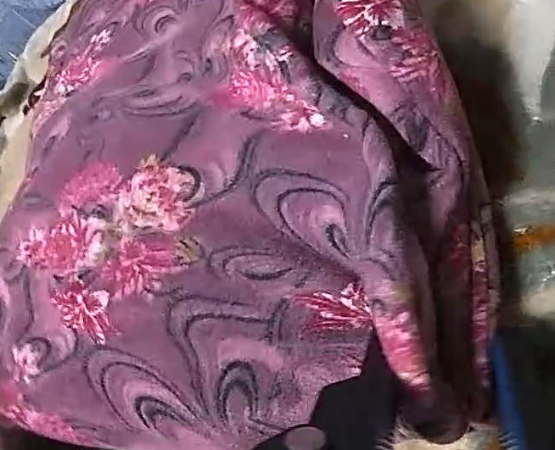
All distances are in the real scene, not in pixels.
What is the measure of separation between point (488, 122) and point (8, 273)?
0.519 ft

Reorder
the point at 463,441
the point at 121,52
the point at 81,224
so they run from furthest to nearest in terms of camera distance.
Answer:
the point at 121,52 → the point at 81,224 → the point at 463,441

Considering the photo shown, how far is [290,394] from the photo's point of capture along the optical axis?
111mm

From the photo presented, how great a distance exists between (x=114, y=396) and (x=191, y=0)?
0.441 feet

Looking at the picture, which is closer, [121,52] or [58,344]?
[58,344]

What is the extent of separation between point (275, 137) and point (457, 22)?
0.222ft

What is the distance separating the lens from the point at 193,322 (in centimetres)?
12.0

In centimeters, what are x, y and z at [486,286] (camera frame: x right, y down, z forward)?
(4.5, 1.4, 10.6)

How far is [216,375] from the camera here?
0.116 metres

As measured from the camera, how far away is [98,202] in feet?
0.468

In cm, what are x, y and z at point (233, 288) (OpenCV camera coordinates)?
(-1.0, 1.4, 11.9)

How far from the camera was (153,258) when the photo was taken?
0.422ft

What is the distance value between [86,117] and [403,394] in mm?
139

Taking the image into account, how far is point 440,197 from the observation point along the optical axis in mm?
105

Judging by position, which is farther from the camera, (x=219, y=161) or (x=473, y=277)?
(x=219, y=161)

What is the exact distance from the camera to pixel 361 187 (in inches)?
4.07

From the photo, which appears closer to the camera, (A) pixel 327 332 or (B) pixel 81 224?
(A) pixel 327 332

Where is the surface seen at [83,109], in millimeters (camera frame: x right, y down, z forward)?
(-73, -40, 178)

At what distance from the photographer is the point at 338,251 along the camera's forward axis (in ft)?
0.348

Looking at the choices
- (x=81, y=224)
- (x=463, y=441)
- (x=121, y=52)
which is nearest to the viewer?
(x=463, y=441)

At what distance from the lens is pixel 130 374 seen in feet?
0.408

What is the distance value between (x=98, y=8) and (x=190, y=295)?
0.213m

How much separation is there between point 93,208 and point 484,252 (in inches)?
4.15
